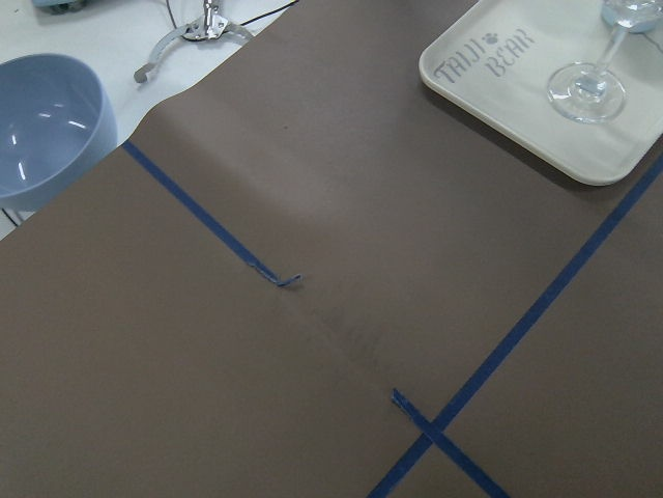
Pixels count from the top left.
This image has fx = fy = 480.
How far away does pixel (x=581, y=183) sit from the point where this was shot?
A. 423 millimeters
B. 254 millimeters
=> A
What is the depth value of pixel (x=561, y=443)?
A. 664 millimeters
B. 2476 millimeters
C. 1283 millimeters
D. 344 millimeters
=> D
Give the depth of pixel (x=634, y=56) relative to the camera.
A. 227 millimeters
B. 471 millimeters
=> B
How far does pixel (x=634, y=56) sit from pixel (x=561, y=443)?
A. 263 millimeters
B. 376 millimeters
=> B
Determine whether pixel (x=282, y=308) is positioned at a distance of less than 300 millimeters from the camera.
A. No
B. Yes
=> A
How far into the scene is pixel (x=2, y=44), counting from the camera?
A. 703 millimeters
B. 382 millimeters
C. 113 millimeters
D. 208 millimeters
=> A
